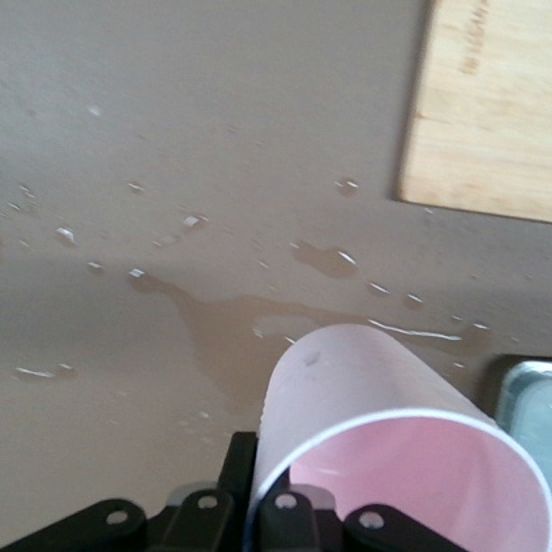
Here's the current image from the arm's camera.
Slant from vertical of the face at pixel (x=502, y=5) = 87 deg
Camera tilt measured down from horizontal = 77 deg
